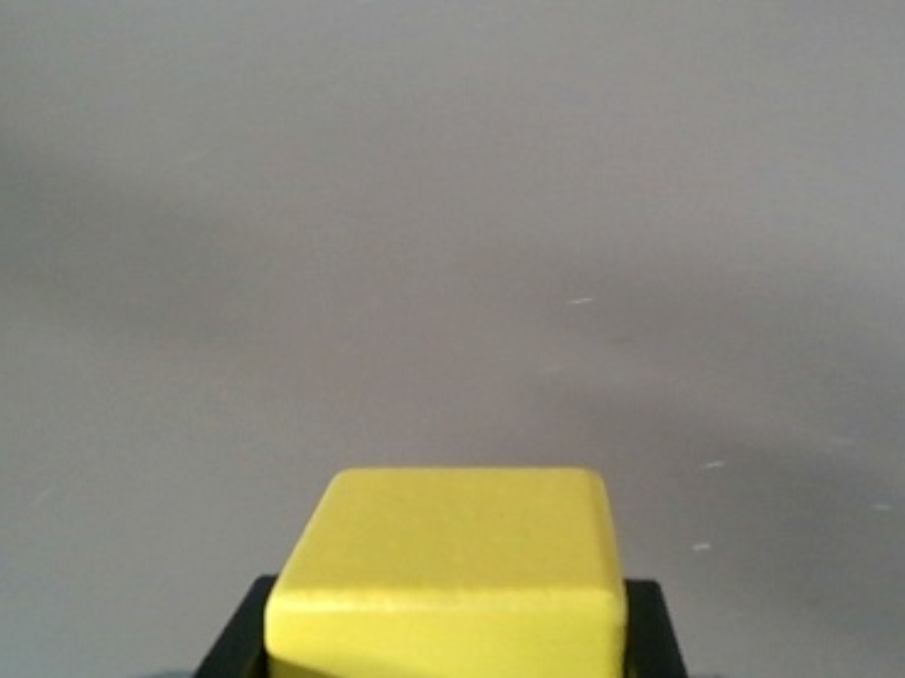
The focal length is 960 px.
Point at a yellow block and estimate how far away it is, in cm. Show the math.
Position in the image: (447, 607)
Edge pixels: (272, 670), (620, 670)
Size in the image = 620 - 272 = 348 px
True size ≈ 4.8 cm
Depth = focal length * true size / size in the image = 960 * 4.8 / 348 = 13.2 cm
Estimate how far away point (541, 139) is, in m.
0.367
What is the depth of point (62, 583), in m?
0.427
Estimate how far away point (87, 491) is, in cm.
41.5
